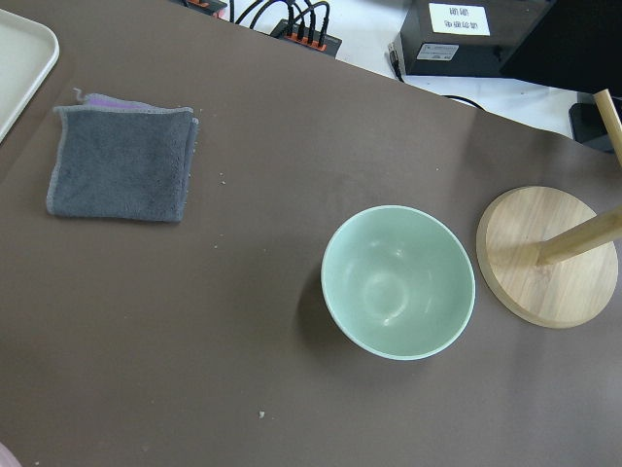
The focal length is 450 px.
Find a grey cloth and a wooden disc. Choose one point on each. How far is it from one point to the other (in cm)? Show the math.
Grey cloth: pixel (123, 160), depth ≈ 43.8 cm
Wooden disc: pixel (562, 294), depth ≈ 44.5 cm
Difference across the image ≈ 45.1 cm
Depth difference = 44.5 - 43.8 = 0.7 cm
Straight-line distance = √(difference across the image² + depth difference²) = √(45.1² + 0.7²) = 45.1 cm
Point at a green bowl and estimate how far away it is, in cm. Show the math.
Location: (398, 281)
Edge pixels: (398, 206), (398, 359)
Apparent size = 359 - 206 = 153 px
True size ≈ 13.2 cm
Distance from the camera = focal length · true size / apparent size = 450 · 13.2 / 153 = 38.8 cm
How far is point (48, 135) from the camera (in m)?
0.45
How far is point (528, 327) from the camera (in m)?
0.44
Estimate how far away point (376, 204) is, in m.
0.47
